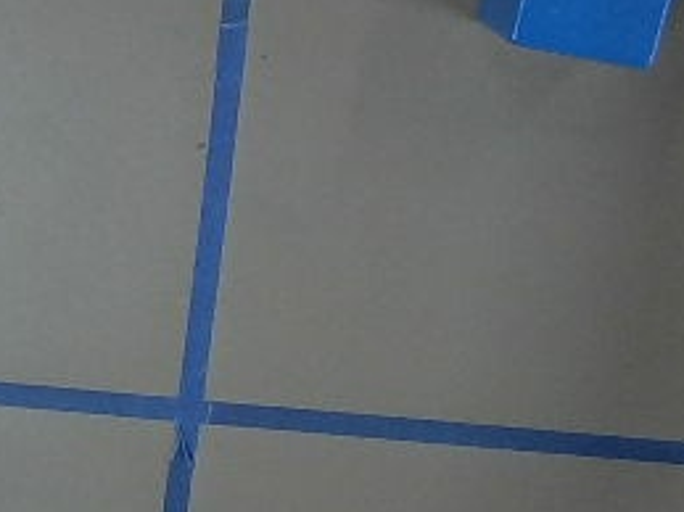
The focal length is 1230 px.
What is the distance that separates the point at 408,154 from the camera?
46.7 cm

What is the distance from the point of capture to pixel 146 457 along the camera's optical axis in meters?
0.495

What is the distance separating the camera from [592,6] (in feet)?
1.330

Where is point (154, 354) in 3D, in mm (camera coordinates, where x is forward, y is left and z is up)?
(481, 74, -39)

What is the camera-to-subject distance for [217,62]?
44.6 centimetres

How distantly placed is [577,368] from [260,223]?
0.141m

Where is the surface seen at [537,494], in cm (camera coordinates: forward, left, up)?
(52.3, -7.9, -9.7)

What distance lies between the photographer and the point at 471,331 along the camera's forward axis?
49.5cm

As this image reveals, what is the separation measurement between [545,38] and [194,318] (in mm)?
172

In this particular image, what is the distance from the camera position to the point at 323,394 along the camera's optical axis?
0.496 metres

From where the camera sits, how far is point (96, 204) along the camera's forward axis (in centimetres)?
45.8

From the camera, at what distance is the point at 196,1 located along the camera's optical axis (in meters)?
0.437

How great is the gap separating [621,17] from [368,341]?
161mm

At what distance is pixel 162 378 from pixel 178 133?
3.94 inches

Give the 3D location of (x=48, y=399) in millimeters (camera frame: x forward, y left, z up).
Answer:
(482, 116, -57)

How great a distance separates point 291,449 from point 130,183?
12.8 cm

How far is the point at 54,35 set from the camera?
43.4cm

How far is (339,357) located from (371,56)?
0.395 ft
